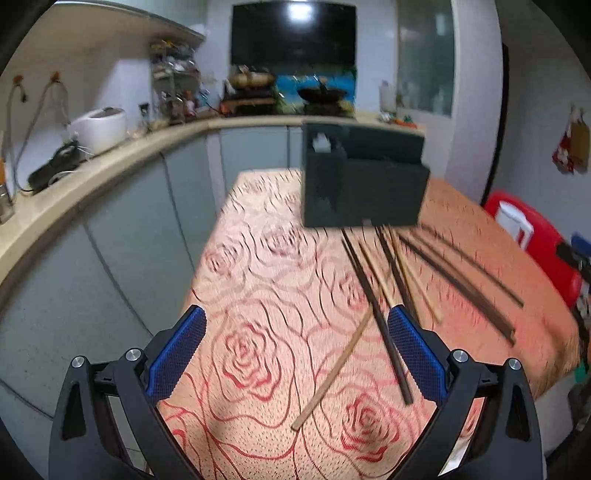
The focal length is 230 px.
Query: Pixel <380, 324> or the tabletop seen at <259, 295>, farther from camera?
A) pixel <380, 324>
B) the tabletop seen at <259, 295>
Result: B
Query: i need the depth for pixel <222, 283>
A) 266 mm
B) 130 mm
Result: A
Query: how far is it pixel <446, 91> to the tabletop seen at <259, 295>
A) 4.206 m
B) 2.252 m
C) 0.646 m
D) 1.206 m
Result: D
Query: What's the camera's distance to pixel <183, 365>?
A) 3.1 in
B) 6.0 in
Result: A
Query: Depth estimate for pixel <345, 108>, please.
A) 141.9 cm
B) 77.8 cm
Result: A
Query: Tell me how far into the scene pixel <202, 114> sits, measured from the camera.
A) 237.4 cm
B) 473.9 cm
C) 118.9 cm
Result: C
